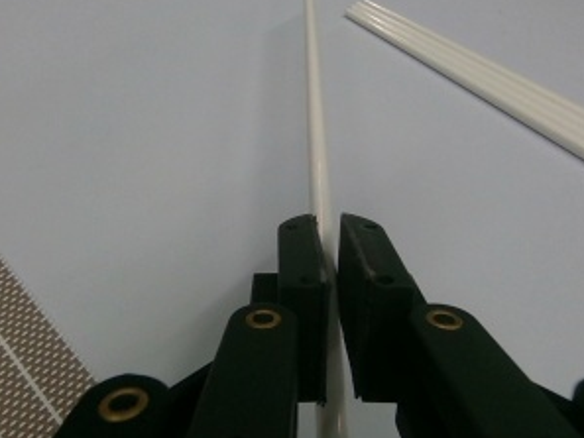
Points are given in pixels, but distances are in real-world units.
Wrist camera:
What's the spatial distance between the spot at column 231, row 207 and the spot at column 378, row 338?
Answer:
8.9 cm
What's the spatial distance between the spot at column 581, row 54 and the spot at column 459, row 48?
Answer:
6.7 cm
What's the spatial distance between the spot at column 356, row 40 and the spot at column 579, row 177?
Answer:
11.7 cm
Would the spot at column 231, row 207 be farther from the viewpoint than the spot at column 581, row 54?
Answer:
nope
